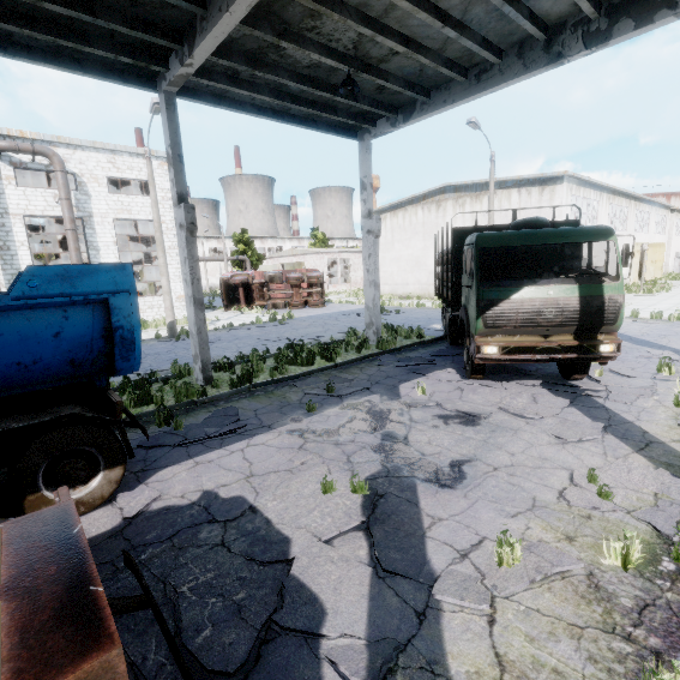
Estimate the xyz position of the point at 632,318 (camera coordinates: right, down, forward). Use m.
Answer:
(13.80, -1.00, 18.06)

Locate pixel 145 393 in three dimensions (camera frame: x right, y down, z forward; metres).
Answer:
(-4.70, 1.32, 9.29)

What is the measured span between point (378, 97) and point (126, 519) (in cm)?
1272

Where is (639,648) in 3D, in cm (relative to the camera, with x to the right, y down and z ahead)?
(238, 245, 300)

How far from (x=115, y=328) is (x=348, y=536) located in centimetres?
400

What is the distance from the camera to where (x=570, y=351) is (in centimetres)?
805

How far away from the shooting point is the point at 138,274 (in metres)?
36.9

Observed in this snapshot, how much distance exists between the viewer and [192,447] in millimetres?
6969

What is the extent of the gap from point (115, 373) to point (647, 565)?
6815mm

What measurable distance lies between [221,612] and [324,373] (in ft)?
26.8

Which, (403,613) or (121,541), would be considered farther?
(121,541)

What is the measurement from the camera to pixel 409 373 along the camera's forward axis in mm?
10996

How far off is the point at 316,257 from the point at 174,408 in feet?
126

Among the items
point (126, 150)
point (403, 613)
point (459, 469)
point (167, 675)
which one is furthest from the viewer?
point (126, 150)

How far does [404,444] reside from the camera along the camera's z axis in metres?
6.67

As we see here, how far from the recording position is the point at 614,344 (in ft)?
26.1

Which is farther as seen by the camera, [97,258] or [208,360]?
[97,258]

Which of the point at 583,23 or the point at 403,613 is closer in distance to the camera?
the point at 403,613

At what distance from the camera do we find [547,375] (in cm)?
1010

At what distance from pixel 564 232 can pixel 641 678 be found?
765 centimetres

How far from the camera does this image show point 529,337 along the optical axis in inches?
327

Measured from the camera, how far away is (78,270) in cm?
475

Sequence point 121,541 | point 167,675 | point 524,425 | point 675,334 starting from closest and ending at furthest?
point 167,675
point 121,541
point 524,425
point 675,334
